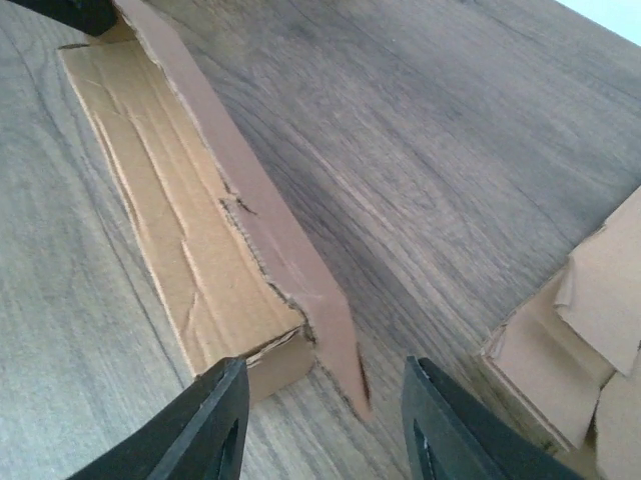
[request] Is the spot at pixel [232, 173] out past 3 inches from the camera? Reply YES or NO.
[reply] YES
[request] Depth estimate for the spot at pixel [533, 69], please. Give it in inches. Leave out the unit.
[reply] 14.6
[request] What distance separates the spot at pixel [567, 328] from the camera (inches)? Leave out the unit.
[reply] 8.9
